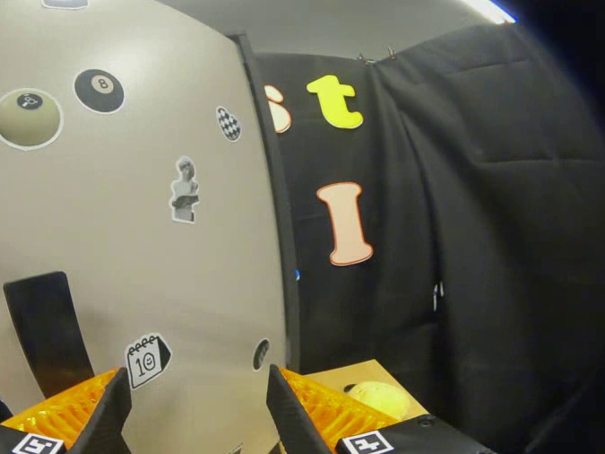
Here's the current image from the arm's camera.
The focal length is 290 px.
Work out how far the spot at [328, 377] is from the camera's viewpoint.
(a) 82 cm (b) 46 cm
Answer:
(a)
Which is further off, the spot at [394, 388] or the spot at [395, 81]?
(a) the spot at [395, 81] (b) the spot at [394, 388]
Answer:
(a)
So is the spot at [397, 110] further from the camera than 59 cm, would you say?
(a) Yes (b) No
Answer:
(a)
